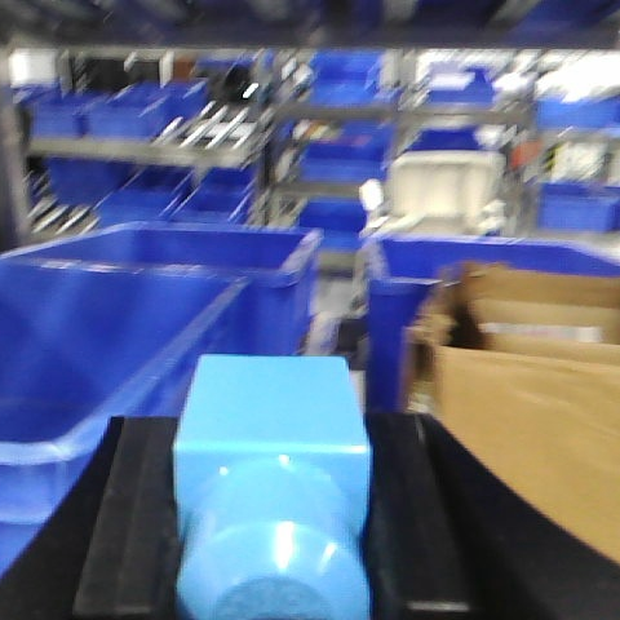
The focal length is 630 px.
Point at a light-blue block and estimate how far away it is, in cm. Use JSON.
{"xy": [271, 415], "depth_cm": 10.1}
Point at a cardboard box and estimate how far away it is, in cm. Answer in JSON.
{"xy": [565, 415], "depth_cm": 33.3}
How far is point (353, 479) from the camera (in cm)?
9.4
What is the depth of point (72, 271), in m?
0.68
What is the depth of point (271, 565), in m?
0.08
